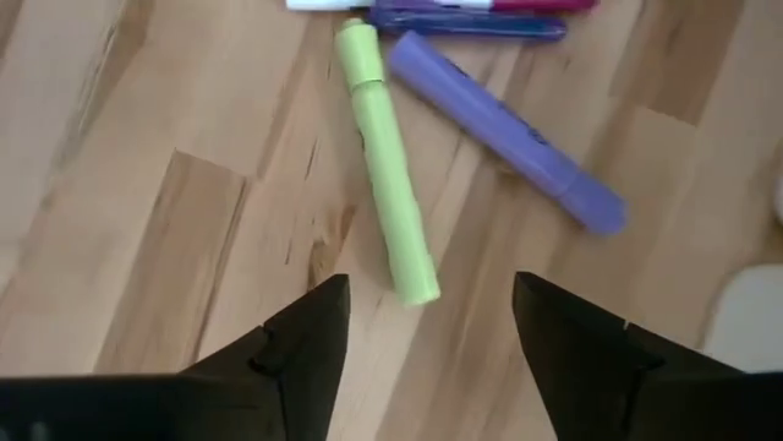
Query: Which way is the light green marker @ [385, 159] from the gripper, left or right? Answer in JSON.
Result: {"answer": "left"}
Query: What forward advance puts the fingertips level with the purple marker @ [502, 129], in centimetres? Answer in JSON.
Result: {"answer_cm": 7}
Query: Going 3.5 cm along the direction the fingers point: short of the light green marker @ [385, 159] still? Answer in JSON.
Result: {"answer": true}
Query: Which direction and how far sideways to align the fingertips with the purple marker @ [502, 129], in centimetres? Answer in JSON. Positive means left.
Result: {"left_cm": -3}
